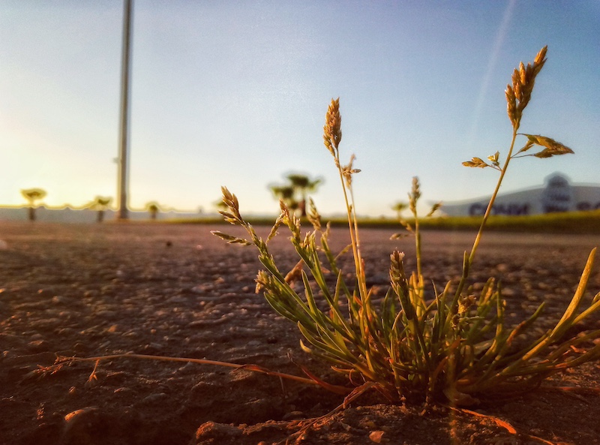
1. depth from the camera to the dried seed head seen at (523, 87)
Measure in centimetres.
17 cm
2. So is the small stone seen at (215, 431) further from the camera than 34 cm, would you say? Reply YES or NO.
NO
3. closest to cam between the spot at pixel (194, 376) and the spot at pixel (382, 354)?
The spot at pixel (382, 354)
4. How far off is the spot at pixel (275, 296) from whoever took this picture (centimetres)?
21 cm
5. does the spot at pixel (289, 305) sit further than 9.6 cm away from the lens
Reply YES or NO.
YES
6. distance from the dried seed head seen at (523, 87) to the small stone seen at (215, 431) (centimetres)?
12 cm
